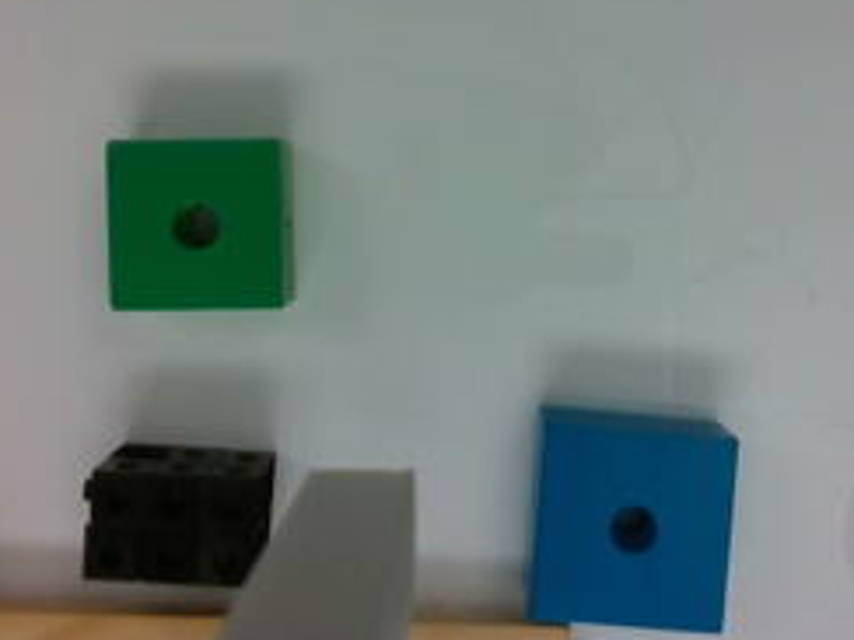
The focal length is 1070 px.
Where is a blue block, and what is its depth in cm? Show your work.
Pixel: (635, 508)
Endpoints: (536, 512), (728, 526)
Size in pixels = √((728 - 536)² + (526 - 512)²) = 193 px
Physical size ≈ 6.8 cm
Distance from the camera = focal length · physical size / size in pixels = 1070 · 6.8 / 193 = 37.7 cm
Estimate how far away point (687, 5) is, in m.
0.404
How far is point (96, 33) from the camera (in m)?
0.401
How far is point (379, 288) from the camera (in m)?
0.407
